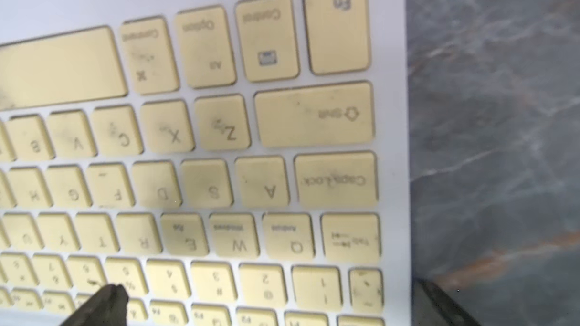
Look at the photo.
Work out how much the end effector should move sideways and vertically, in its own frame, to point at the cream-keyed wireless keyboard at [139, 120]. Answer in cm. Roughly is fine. left by 4, up by 5
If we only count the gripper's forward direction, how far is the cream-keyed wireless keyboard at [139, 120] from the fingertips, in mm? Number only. 17
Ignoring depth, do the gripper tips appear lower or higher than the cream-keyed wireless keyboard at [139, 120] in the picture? lower
